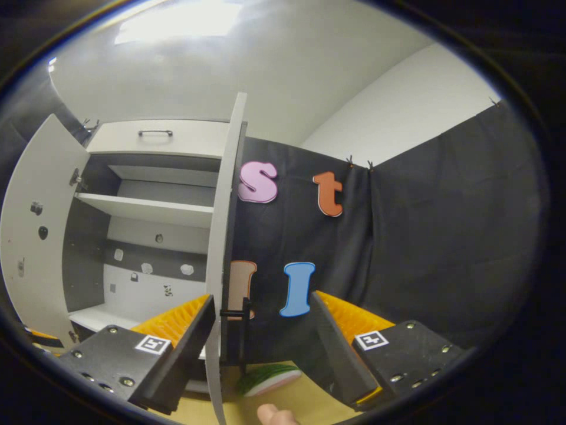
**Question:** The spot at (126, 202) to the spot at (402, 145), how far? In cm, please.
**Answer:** It comes to 110.6 cm.

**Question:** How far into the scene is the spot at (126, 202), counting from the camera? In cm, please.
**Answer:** Around 31.7 cm.

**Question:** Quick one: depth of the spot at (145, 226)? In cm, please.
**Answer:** The camera is 53.1 cm from the spot at (145, 226).

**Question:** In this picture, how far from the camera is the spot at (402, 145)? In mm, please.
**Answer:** About 755 mm.

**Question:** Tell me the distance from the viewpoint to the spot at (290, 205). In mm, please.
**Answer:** It's 737 mm away.

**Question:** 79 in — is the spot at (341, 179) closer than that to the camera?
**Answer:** Yes

